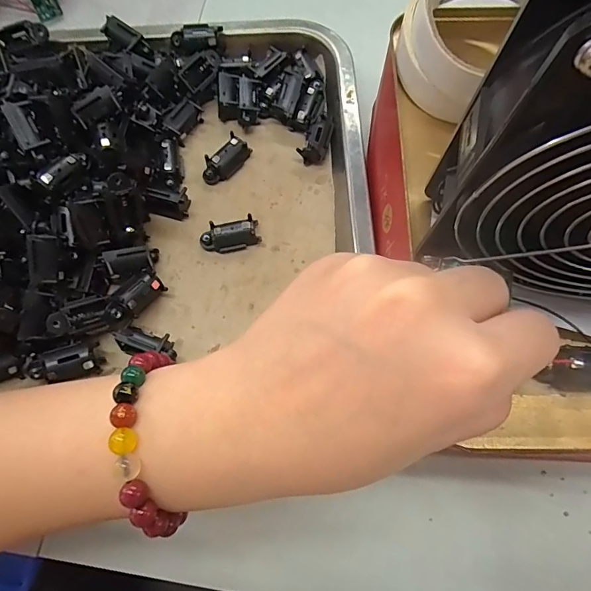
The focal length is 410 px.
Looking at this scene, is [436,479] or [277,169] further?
[277,169]

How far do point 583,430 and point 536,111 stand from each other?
0.420ft

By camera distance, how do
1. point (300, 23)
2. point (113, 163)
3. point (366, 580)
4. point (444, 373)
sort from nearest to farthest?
point (444, 373) → point (366, 580) → point (113, 163) → point (300, 23)

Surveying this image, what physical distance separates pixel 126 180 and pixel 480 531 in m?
0.267

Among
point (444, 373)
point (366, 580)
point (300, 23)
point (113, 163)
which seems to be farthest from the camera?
point (300, 23)

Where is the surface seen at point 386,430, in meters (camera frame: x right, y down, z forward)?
(0.024, 0.036, 0.111)

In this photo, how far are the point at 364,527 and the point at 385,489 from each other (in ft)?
0.072

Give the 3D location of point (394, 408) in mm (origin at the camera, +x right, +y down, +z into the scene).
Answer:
(26, 30, 108)

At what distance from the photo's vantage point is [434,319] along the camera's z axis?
0.344ft

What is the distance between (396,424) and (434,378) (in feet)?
0.055

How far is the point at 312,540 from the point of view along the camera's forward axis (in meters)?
0.212

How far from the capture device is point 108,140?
0.225m

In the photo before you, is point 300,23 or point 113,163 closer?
point 113,163

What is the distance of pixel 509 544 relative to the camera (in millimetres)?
214

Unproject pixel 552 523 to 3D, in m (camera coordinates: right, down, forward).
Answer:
(0.134, 0.119, 0.216)

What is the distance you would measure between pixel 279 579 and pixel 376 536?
2.09 inches

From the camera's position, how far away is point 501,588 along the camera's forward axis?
0.208 meters

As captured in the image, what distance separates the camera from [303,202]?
27.2 centimetres

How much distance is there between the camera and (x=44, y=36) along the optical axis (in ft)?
0.926

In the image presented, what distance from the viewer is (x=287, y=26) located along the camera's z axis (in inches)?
11.44

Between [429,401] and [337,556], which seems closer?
[429,401]

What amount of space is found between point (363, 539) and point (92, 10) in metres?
0.421

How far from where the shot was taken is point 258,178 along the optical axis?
0.898 feet
